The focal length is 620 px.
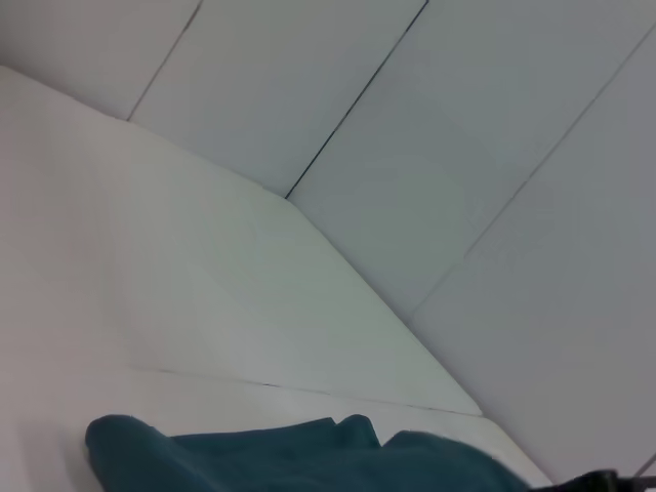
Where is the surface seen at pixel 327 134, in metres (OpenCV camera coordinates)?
(0.012, -0.219, 1.186)

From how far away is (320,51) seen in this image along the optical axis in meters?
1.06

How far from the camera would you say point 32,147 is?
2.136ft

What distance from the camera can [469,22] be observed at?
3.446ft

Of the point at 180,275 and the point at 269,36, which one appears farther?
the point at 269,36

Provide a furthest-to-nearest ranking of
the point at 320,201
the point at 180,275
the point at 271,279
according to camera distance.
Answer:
the point at 320,201
the point at 271,279
the point at 180,275

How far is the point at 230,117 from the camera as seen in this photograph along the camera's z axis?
41.04 inches

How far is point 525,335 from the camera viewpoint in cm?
89.9

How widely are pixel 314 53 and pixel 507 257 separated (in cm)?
46.5

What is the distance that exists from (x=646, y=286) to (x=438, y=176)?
35.9 centimetres

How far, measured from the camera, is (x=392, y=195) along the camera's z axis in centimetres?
108.6

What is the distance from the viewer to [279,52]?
101.7 cm

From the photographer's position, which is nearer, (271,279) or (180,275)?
(180,275)

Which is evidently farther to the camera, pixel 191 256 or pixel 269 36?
pixel 269 36

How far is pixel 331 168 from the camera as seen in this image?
118.2 cm

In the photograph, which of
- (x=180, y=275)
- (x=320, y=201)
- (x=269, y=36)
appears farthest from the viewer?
(x=320, y=201)

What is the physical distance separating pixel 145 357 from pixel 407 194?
2.263 ft

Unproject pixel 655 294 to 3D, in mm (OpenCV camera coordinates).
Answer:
(428, 57, 809)

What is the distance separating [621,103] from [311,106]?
502mm

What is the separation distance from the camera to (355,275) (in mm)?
1070

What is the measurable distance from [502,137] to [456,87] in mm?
130

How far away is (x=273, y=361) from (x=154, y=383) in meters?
0.17

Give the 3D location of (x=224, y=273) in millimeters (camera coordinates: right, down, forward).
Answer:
(-108, 26, 699)
